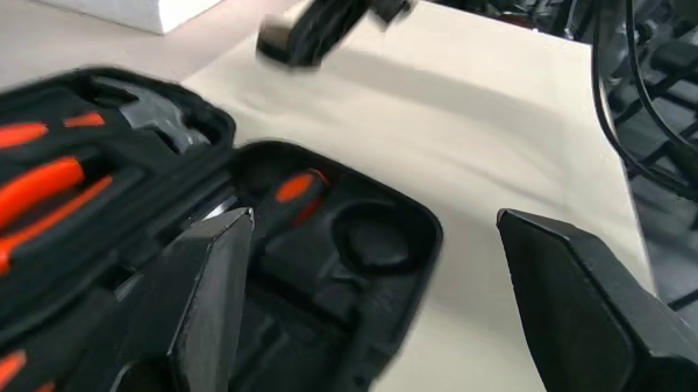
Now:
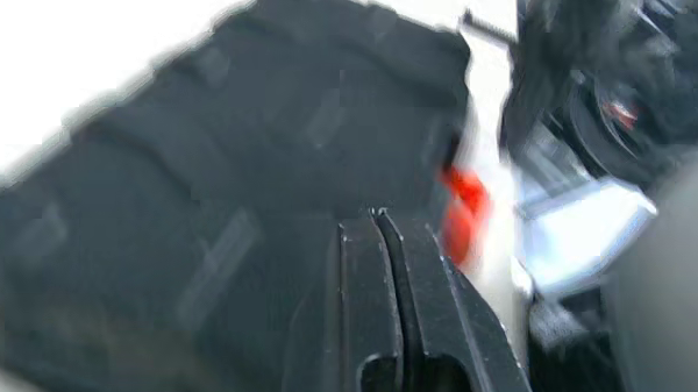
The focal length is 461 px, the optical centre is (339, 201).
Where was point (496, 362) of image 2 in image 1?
on the gripper
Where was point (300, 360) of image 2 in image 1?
on the gripper
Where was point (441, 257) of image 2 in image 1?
on the gripper
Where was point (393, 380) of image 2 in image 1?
on the gripper
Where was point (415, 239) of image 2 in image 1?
on the gripper
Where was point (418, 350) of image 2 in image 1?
on the gripper
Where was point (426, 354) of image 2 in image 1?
on the gripper
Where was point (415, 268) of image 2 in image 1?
on the gripper
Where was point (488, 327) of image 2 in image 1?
on the gripper
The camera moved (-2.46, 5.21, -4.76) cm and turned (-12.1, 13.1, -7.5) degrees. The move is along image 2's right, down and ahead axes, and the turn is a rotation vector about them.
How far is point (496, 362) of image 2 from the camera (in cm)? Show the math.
In image 1: it moves with the camera, so can't triangulate
Depth ≈ 5.8 cm
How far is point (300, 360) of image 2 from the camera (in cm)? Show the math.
In image 1: it moves with the camera, so can't triangulate
Depth ≈ 5.8 cm
